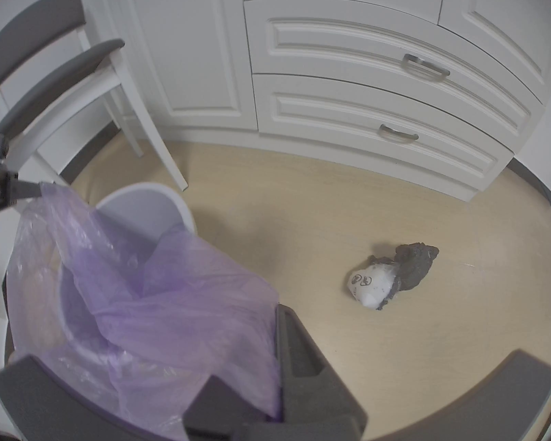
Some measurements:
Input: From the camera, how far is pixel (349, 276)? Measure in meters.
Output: 0.373 m
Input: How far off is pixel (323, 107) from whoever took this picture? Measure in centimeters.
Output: 40.3 cm
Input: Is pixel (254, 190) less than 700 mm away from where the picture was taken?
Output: yes
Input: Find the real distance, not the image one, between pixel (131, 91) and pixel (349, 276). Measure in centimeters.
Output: 61.8 cm
